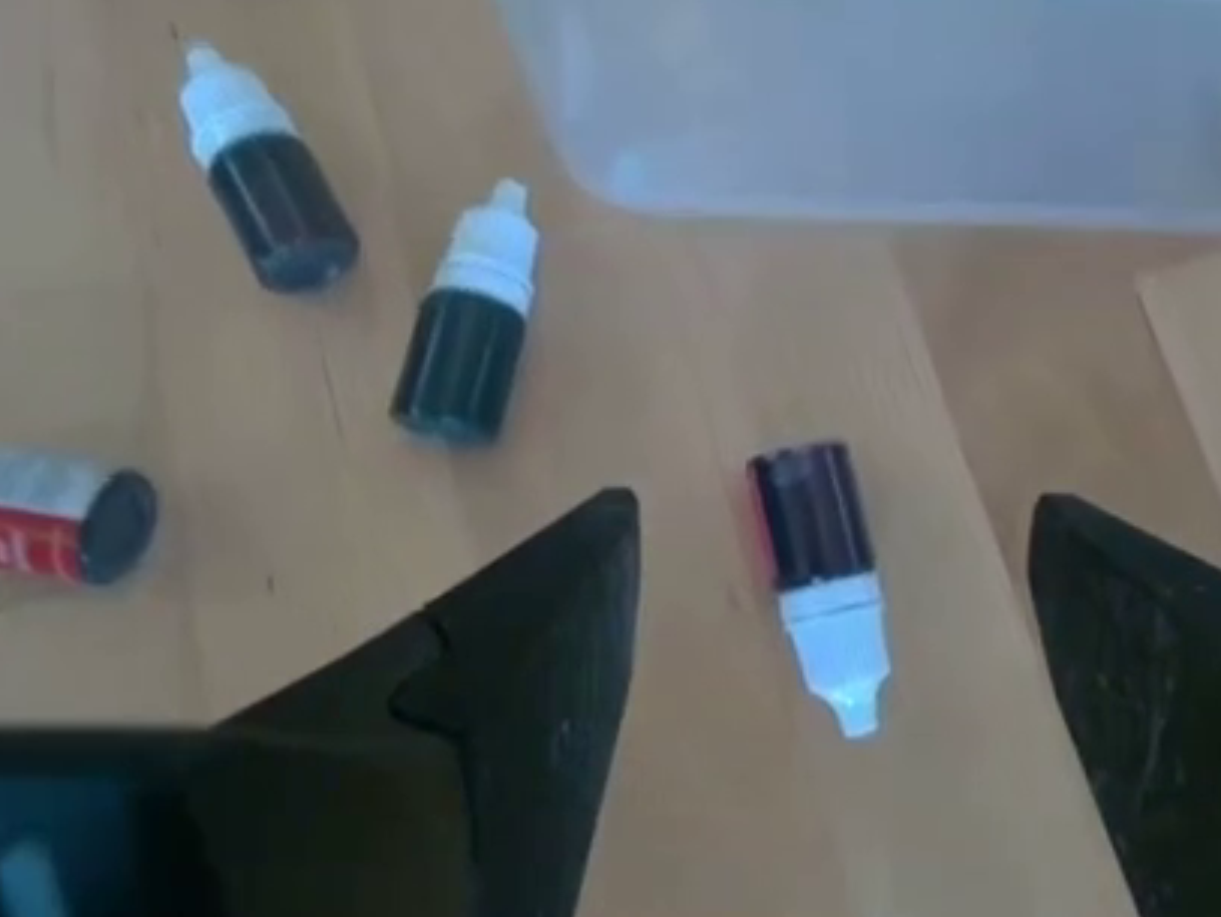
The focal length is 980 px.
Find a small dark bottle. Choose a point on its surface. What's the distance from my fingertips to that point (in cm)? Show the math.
Where the fingertips would meet: at (842, 561), depth ≈ 10.9 cm
Small dark bottle: at (299, 239), depth ≈ 16.9 cm
Forward = object depth − fingertip depth = 16.9 − 10.9 = 6.0 cm
Right of the fingertips ≈ -8.8 cm
Down from the fingertips ≈ -4.5 cm
Total distance = √(forward² + right² + down²) = √(6.0² + (-8.8)² + (-4.5)²) = 11.6 cm
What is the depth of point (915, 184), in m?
0.19
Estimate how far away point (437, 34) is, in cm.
20.0
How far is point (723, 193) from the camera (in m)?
0.19
